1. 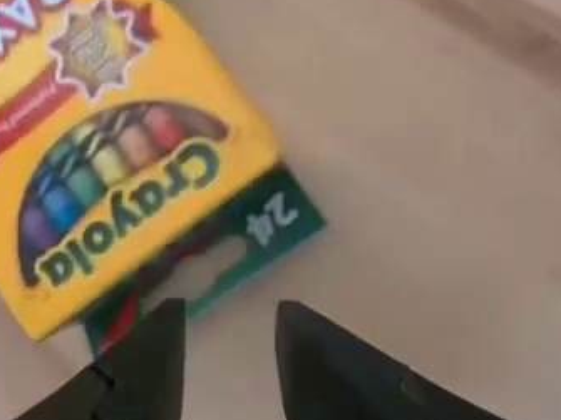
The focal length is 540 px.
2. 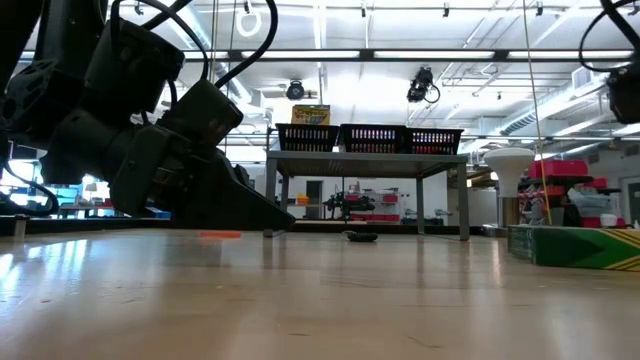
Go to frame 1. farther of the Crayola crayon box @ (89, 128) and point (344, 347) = Crayola crayon box @ (89, 128)
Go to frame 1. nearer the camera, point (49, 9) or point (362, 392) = point (362, 392)
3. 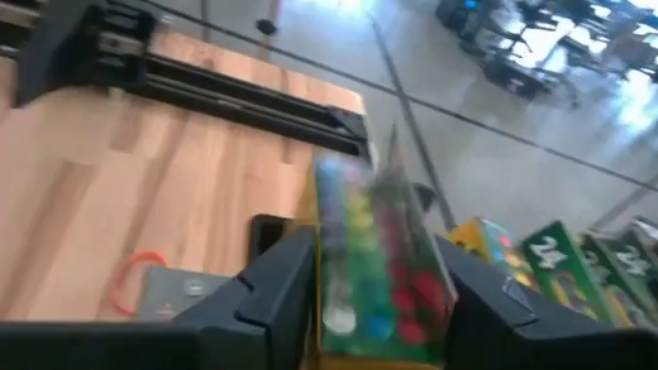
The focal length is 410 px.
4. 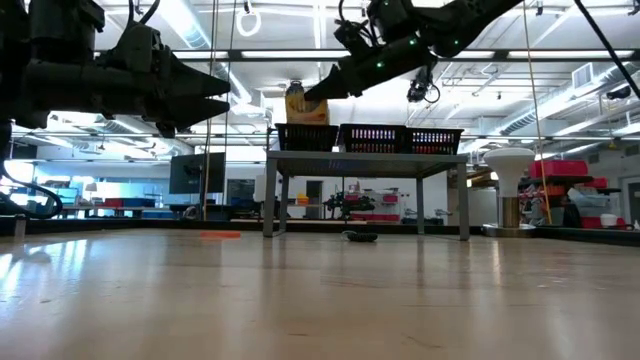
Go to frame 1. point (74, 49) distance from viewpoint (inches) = 5
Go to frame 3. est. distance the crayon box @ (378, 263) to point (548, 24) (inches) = 197
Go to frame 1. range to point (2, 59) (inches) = 5
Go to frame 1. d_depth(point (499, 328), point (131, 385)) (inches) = 3
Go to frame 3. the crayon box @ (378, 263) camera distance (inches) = 4
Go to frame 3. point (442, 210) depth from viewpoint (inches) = 83
